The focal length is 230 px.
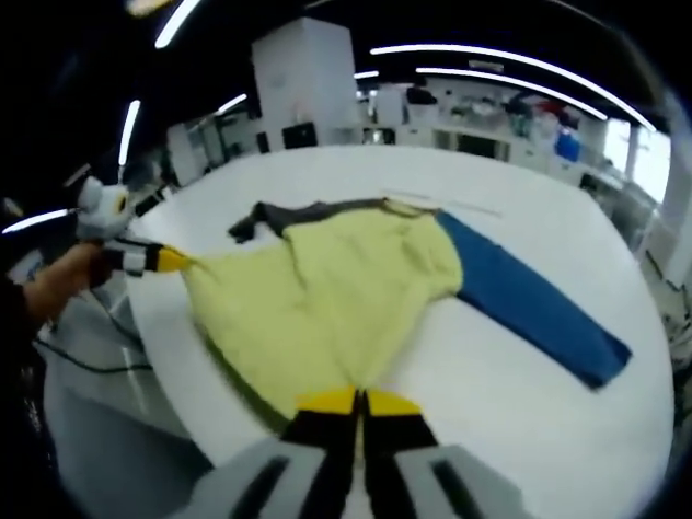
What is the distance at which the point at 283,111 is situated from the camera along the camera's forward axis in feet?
8.310

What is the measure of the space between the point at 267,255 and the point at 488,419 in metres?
0.364

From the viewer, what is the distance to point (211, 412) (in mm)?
166

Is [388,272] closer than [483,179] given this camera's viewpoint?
Yes

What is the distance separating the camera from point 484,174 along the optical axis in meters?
0.619

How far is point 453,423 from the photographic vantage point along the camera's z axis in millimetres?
138

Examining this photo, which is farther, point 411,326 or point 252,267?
point 252,267

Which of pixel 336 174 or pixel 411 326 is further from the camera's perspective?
pixel 336 174

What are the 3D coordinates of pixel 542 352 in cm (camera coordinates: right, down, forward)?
(21.0, 9.3, 16.3)

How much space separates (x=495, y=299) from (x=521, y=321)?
0.044 meters

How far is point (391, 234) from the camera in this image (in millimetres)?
363

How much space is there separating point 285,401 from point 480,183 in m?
0.670

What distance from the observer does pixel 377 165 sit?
2.458ft

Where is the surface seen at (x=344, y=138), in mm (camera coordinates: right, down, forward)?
(-36, -1659, 2832)

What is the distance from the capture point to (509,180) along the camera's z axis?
579 millimetres

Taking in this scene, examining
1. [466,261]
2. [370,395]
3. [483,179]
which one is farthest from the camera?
[483,179]

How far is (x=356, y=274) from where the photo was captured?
0.295 metres

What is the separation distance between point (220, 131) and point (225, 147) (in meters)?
0.487

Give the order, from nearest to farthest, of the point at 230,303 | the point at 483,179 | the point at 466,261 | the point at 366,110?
the point at 230,303, the point at 466,261, the point at 483,179, the point at 366,110

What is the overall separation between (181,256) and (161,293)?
7.24 inches

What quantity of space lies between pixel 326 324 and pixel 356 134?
10.728 feet

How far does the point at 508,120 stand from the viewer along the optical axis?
3.668m

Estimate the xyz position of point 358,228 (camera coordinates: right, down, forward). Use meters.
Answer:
(0.021, -0.054, 0.393)
